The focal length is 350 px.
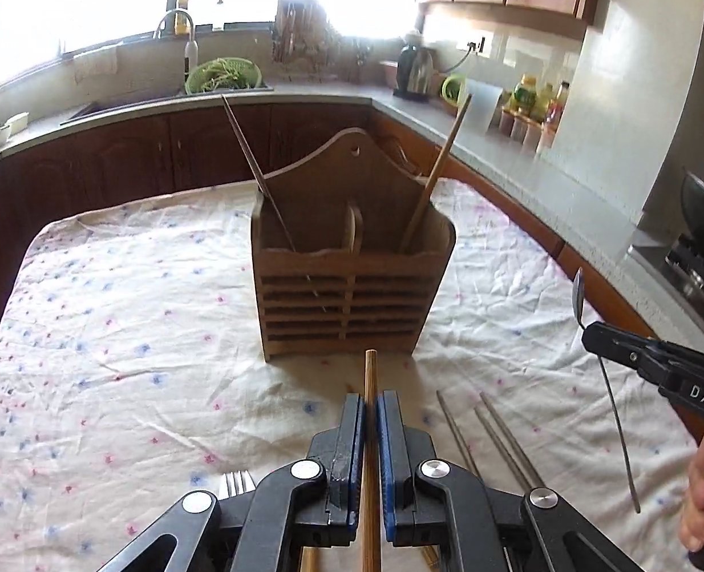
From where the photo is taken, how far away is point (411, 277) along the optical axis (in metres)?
0.272

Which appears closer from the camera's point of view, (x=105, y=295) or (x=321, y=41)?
(x=105, y=295)

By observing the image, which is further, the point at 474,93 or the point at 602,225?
the point at 474,93

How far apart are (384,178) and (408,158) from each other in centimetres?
79.6

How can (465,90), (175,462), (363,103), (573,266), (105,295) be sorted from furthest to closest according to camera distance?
(363,103) → (465,90) → (573,266) → (105,295) → (175,462)

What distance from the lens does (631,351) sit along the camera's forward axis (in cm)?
15.7

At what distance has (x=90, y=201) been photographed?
1.008 m

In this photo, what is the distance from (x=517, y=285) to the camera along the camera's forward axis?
44.1 cm

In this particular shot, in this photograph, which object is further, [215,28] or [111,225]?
[215,28]

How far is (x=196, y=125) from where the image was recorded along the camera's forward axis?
102.0 centimetres

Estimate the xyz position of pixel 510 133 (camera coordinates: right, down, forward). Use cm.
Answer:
(51.5, -51.4, 100.6)

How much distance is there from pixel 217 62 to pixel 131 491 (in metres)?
1.503

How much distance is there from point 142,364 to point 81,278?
188mm

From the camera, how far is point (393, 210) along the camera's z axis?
0.958 feet

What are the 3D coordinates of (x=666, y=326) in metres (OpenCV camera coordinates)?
(0.453, 0.048, 0.355)

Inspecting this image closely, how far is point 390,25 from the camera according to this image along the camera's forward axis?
1579 millimetres

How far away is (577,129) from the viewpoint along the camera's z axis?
0.749m

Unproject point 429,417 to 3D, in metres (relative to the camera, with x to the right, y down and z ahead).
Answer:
(0.065, 0.110, 0.279)

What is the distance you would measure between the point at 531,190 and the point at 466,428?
1.757 feet

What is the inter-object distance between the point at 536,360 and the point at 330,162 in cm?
29.2

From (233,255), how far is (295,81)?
1229 mm

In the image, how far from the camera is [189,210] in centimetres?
47.2

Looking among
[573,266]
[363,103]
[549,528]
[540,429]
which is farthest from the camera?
[363,103]
